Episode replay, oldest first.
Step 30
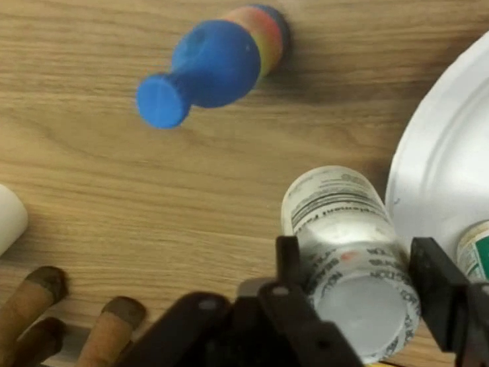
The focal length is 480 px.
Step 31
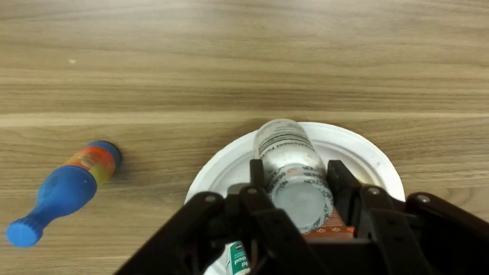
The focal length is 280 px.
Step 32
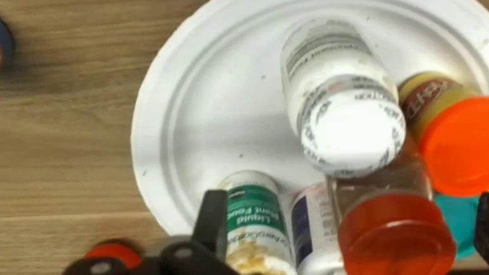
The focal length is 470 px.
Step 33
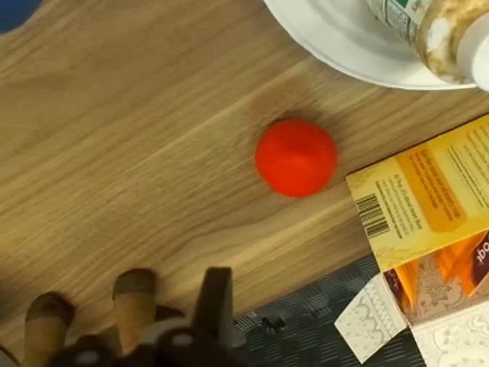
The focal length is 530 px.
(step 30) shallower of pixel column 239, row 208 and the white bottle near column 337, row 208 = white bottle near column 337, row 208
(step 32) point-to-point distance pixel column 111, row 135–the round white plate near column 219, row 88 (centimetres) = 7.3
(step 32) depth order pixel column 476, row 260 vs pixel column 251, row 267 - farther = pixel column 476, row 260
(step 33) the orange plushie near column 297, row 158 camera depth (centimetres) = 27.7
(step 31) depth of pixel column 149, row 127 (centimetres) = 25.3
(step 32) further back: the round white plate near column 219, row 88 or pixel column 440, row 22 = round white plate near column 219, row 88
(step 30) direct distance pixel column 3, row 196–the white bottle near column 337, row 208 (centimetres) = 26.9
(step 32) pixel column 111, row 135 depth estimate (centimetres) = 27.7
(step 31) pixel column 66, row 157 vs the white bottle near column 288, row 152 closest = white bottle near column 288, row 152
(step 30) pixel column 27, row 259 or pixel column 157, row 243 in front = pixel column 157, row 243
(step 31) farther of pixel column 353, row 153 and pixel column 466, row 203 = pixel column 466, row 203
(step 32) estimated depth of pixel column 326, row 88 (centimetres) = 17.3
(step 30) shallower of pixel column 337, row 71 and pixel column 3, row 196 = pixel column 337, row 71
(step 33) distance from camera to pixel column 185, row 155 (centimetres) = 32.0
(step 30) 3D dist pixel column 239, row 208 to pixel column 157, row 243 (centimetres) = 7.2
